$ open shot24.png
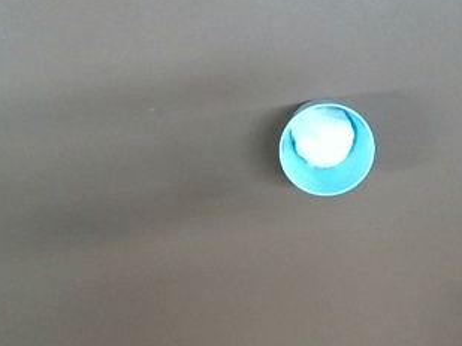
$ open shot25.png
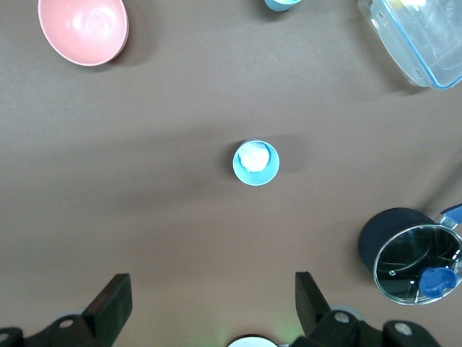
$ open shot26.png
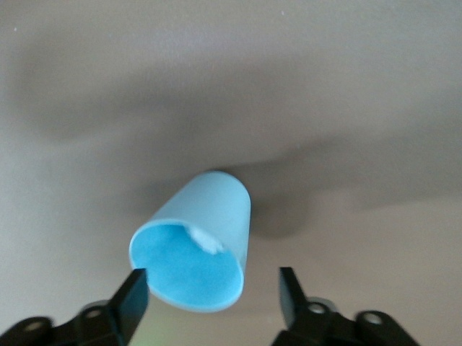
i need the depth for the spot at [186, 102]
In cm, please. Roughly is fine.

The picture puts the spot at [186, 102] at a depth of 21 cm.

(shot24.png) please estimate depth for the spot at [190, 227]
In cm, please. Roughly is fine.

The spot at [190, 227] sits 58 cm from the camera.

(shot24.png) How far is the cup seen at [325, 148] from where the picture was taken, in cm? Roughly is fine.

The cup seen at [325, 148] lies at roughly 54 cm from the camera.

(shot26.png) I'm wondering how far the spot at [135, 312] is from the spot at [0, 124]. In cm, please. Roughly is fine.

A straight line from the spot at [0, 124] to the spot at [135, 312] would be 23 cm long.

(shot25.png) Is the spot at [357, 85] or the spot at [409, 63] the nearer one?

Between the spot at [357, 85] and the spot at [409, 63], the one that comes first in depth is the spot at [409, 63].

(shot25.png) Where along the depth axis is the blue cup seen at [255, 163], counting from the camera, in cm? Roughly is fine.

The camera's distance to the blue cup seen at [255, 163] comes out to 54 cm.

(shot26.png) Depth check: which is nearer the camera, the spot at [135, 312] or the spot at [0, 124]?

Weighing the spot at [135, 312] against the spot at [0, 124] for camera distance, the nearer is the spot at [135, 312].

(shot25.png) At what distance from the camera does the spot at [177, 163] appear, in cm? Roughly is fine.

The z-distance from the camera to the spot at [177, 163] is 55 cm.

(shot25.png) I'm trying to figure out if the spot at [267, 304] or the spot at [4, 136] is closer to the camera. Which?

Of the spot at [267, 304] and the spot at [4, 136], nearest the camera position is the spot at [4, 136].

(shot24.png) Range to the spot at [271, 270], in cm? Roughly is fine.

Looking through the camera, the spot at [271, 270] is about 59 cm away.

